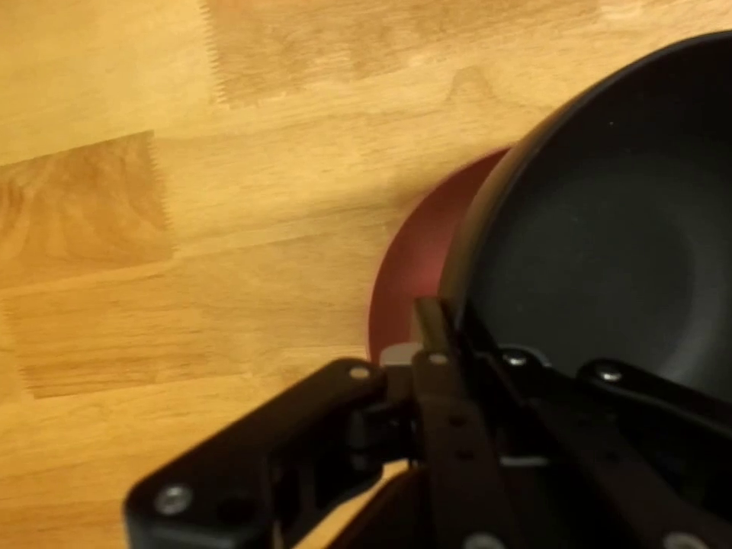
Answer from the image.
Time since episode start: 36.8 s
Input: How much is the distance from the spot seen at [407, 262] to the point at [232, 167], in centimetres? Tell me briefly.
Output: Close to 12.5cm.
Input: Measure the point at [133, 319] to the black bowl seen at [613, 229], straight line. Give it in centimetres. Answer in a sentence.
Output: My estimate is 27.9cm.
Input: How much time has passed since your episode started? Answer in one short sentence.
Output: 36.8 seconds have passed since the episode started.
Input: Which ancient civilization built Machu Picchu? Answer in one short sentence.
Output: Machu Picchu was built by the Inca.
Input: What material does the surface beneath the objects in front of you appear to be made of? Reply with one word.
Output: Wood
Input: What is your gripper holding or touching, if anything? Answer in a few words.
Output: The rim of a dark, rounded container
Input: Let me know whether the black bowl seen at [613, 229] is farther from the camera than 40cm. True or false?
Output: False
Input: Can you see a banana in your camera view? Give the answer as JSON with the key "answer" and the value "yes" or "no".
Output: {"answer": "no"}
